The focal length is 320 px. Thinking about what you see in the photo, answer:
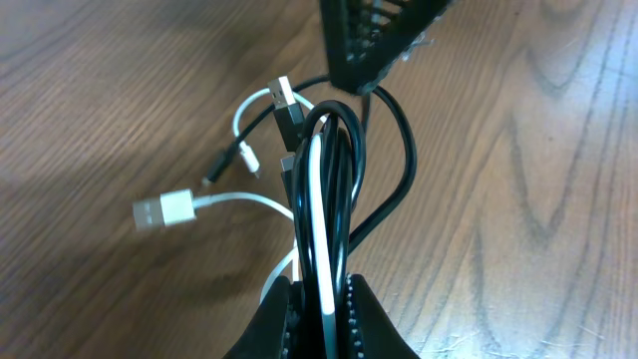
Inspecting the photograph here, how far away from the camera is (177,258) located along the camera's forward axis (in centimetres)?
21.7

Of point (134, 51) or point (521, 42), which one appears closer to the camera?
point (134, 51)

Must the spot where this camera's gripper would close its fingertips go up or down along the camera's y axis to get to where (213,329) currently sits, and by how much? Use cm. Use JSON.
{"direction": "down", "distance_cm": 6.0}

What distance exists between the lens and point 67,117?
0.255 meters

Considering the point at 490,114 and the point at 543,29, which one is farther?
the point at 543,29

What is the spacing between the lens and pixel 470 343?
0.205 m

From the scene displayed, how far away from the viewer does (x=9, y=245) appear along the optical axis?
0.213 m

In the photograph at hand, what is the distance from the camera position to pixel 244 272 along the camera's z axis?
0.215 metres

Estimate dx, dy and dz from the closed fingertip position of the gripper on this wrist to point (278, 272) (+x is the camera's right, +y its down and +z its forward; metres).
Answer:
(-0.027, 0.028, 0.120)

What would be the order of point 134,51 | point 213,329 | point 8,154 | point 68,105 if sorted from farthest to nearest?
point 134,51
point 68,105
point 8,154
point 213,329

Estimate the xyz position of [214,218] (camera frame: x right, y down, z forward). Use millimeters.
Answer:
(-75, 28, 229)

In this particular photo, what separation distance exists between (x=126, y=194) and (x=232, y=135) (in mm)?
88

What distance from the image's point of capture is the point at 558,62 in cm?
30.9

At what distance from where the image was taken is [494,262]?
0.227 meters

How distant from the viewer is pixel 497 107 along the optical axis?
0.284 metres

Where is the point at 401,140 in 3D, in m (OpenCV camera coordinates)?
(0.065, -0.032, 0.264)

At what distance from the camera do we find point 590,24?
333 mm

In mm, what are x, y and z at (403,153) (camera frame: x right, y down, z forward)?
(66, -21, 259)

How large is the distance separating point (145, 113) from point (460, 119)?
26.1 cm

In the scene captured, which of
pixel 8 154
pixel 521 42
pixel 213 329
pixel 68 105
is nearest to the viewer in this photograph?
pixel 213 329

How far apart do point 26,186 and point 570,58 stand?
18.87 inches

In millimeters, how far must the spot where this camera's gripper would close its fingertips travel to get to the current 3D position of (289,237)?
133

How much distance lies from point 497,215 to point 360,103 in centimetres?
14.0

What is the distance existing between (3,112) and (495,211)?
0.390 m

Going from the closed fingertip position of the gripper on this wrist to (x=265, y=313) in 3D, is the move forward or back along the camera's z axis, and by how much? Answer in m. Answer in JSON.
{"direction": "back", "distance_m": 0.026}

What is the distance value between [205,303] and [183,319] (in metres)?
0.016

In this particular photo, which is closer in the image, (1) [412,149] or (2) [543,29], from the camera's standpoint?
(1) [412,149]
